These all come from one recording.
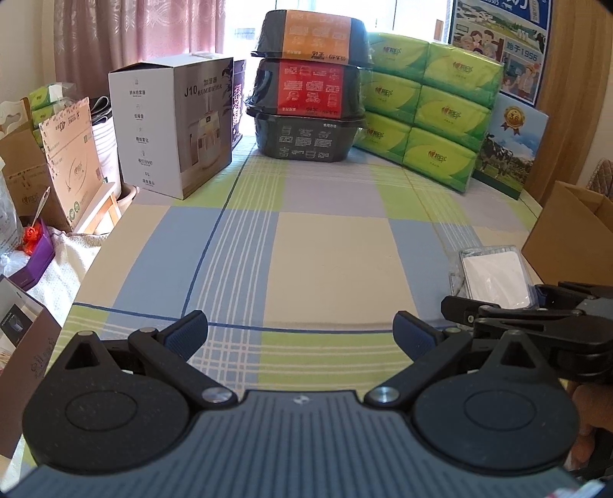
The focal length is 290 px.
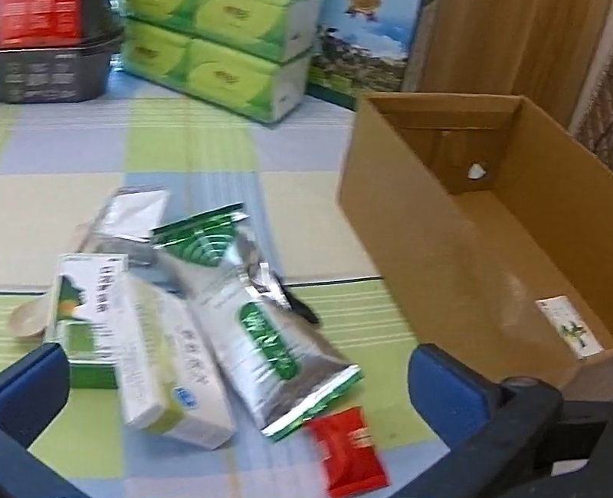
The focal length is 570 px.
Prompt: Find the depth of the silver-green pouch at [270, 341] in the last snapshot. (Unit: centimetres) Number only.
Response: 39.8

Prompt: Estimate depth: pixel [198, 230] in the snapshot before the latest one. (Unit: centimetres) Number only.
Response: 31.8

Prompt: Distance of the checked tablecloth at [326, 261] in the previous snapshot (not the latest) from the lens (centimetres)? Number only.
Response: 30.0

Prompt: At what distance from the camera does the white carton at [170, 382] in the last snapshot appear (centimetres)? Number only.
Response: 33.9

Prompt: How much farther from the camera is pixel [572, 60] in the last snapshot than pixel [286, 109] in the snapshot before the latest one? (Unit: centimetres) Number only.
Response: 60.4

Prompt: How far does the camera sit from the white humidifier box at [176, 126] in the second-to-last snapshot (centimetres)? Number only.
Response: 29.5

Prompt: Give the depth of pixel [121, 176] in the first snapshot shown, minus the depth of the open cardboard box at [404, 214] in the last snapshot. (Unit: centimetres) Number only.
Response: 80.0

